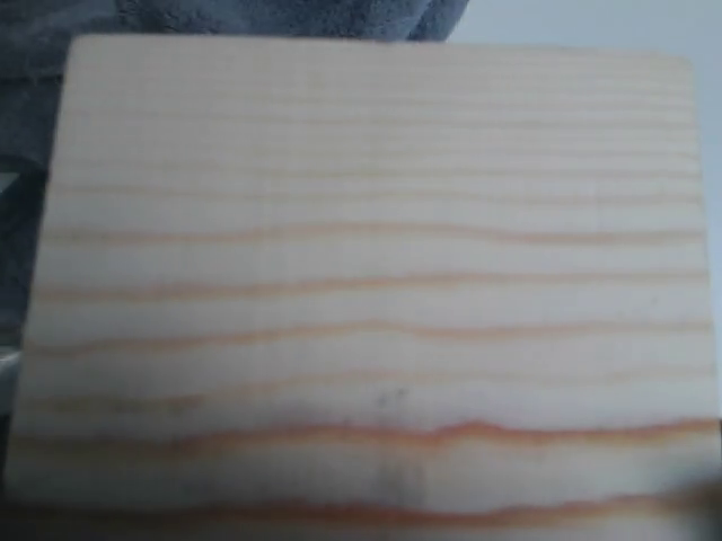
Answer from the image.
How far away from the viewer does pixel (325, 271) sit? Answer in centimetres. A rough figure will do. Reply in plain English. The z-distance from the camera to pixel (325, 271) is 6 cm.
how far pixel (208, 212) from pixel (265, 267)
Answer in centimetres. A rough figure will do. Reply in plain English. Straight-line distance, pixel (208, 212) to pixel (265, 267): 1 cm.
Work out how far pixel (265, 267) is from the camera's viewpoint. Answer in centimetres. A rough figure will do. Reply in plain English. The camera sees pixel (265, 267) at a depth of 6 cm.
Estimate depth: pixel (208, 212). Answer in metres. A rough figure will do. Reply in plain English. The z-distance from the camera to pixel (208, 212) is 0.06 m.
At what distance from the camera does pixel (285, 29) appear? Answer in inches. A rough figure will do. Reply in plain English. From the lens, pixel (285, 29) is about 9 in away.
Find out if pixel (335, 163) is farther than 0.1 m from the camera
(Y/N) N
